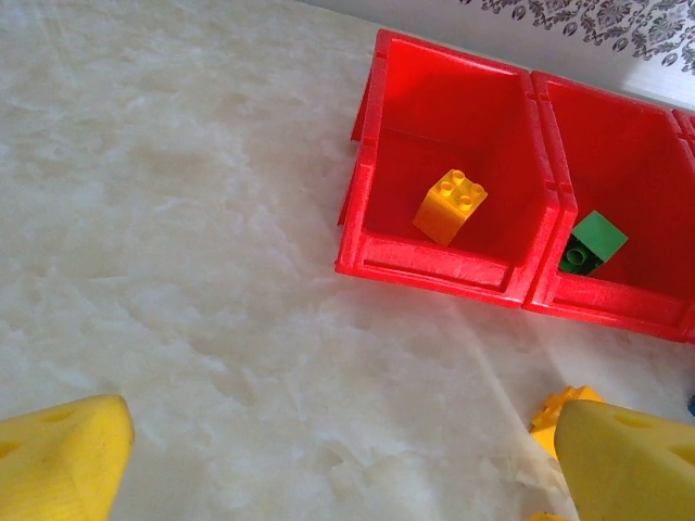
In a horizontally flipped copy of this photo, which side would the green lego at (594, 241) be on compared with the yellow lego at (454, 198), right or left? left
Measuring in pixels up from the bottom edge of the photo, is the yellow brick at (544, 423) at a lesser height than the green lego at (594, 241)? yes
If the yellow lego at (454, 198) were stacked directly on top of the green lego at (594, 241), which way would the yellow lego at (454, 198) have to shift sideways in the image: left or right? right
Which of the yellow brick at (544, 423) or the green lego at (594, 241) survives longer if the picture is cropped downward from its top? the yellow brick
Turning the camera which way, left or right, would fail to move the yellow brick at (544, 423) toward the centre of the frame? left
